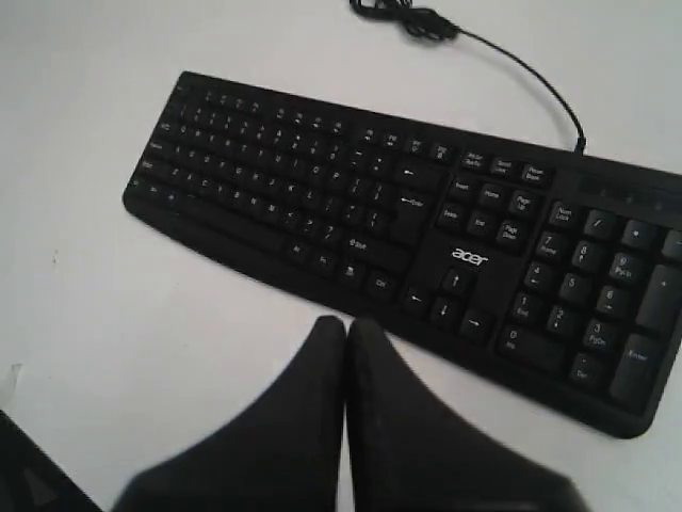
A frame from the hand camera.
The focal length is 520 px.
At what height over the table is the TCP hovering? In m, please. 0.221m
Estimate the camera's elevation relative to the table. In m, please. 0.334m
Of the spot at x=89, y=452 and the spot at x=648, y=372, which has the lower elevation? the spot at x=89, y=452
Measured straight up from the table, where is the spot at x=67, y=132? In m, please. 0.000m
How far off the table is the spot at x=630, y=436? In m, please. 0.020m
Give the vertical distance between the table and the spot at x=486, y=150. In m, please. 0.025m
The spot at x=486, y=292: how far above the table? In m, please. 0.026m
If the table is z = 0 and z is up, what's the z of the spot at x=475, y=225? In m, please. 0.028m
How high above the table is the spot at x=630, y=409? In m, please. 0.028m
